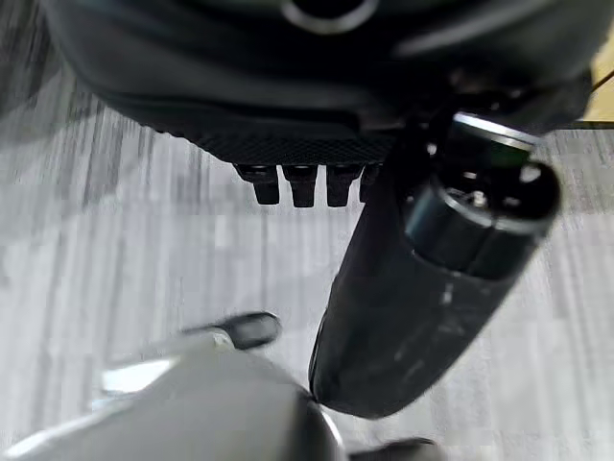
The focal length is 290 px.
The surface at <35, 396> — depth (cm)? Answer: 53.3
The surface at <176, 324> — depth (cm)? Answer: 57.4
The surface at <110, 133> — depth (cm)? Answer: 66.4
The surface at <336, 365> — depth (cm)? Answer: 7.6
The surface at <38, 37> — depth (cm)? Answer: 71.8
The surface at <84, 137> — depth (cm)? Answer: 65.7
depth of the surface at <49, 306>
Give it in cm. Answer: 57.1
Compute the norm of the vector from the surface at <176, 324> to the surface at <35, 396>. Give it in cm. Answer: 28.1
